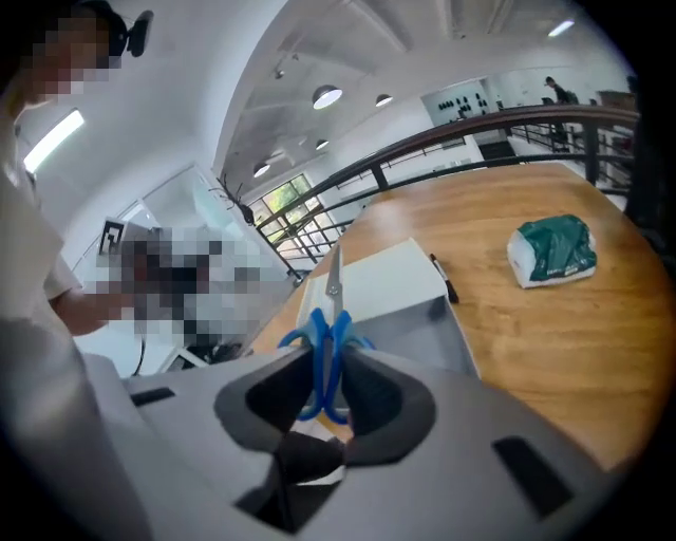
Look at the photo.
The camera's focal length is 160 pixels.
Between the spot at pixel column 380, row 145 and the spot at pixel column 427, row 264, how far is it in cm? About 673.4 cm
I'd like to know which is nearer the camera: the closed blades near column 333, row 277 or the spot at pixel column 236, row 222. The closed blades near column 333, row 277
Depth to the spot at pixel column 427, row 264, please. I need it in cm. About 22.1 cm
